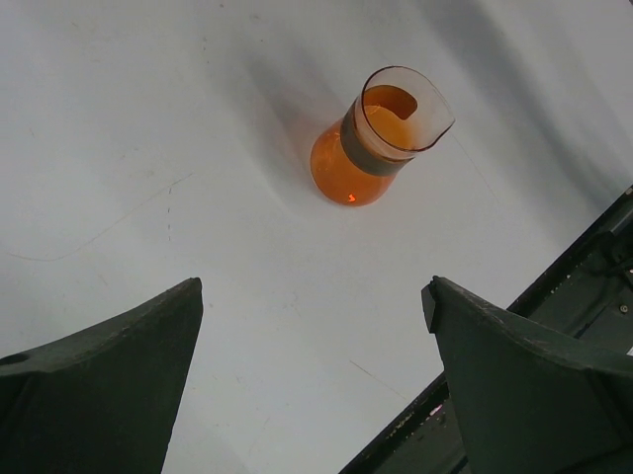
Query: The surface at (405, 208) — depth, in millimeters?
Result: 425mm.
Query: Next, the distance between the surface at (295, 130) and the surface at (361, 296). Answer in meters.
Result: 0.187m.
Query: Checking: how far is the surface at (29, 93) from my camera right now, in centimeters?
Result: 34.6cm.
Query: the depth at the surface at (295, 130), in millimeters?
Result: 408mm.
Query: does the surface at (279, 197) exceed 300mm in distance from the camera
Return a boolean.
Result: True
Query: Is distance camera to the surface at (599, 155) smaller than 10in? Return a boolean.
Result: False
